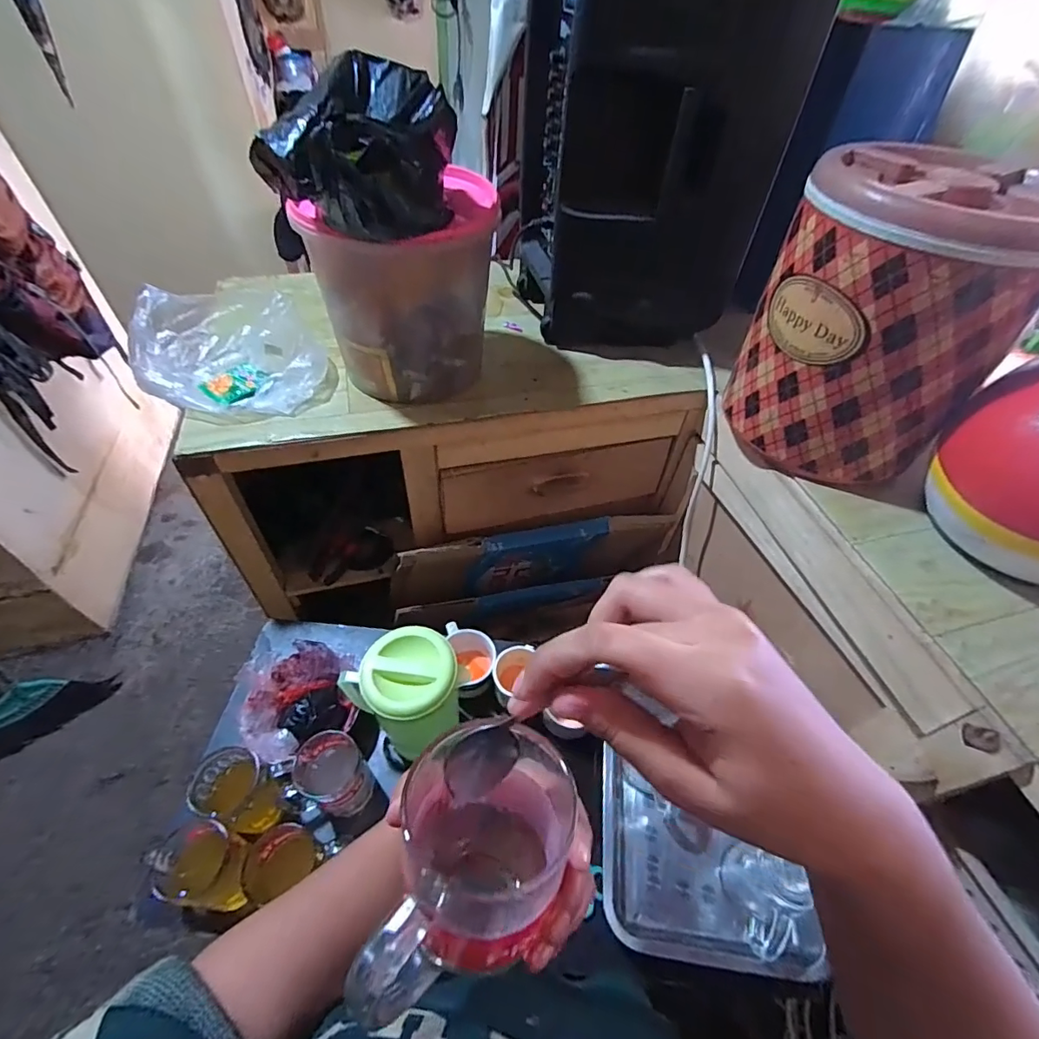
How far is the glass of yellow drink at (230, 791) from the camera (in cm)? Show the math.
Opposite edges: (186, 800), (284, 800)
Real span: about 11.7 cm
Span in pixels = 284 - 186 = 98 px
Focal length: about 500 px
Depth = focal length * real span / span in pixels = 500 * 11.7 / 98 = 59.7 cm
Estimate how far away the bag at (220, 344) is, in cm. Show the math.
Opposite edges: (129, 362), (333, 366)
Real span: about 29.8 cm
Span in pixels = sqrt((333 - 129)^2 + (366 - 362)^2) = 204 px
Depth = focal length * real span / span in pixels = 500 * 29.8 / 204 = 73.0 cm
